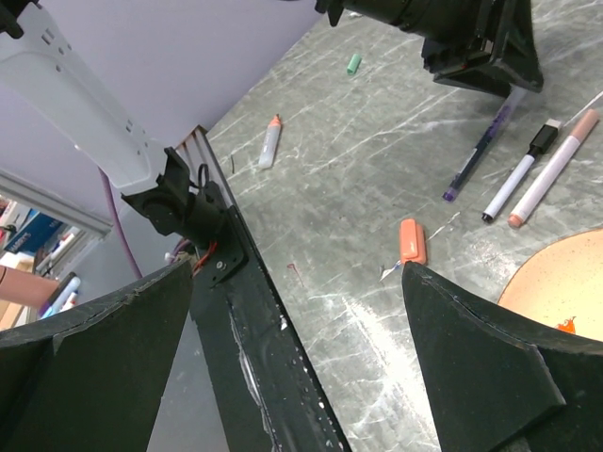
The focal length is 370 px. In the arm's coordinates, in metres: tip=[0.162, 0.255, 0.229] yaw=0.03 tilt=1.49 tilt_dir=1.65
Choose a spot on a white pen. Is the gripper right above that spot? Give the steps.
White pen: at (547, 134)
Where the gripper would land: (456, 371)
Offset right in the image: about 0.128 m
Offset up in the image: about 0.184 m
Image right, in the arm's axes = (cos(yaw), sin(yaw)) = (cos(0.03), sin(0.03)) = (1.000, 0.030)
Image up, in the arm's axes = (-sin(yaw), cos(yaw)) = (-0.030, 1.000)
Move = offset right * image right + offset up * image up = 0.128 * (1.000, 0.030) + 0.184 * (-0.030, 1.000) = (0.122, 0.188) m
New position = tip + move = (0.162, 0.255) + (0.122, 0.188) = (0.284, 0.443) m
Length of the move = sqrt(0.122^2 + 0.188^2) = 0.224 m
Lined up (within 0.02 m)? 0.224 >= 0.02, so no
